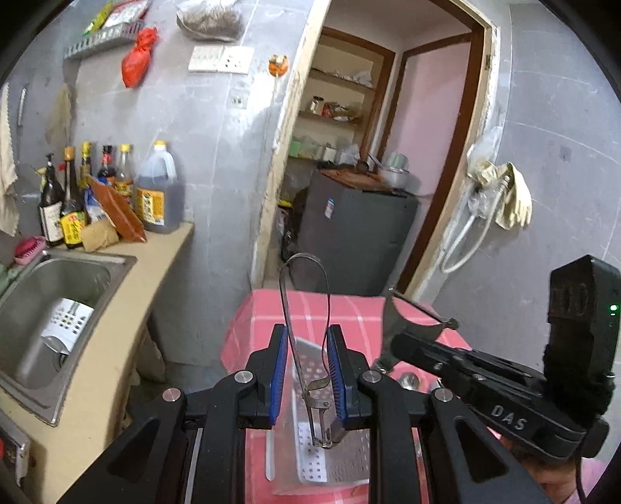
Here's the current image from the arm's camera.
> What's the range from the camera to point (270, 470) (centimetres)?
20 centimetres
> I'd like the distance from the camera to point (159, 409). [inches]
2 inches
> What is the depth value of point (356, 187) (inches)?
44 inches
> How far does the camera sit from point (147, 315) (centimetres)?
35 centimetres
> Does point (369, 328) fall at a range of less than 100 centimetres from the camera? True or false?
True
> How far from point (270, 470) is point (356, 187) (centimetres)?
114 centimetres
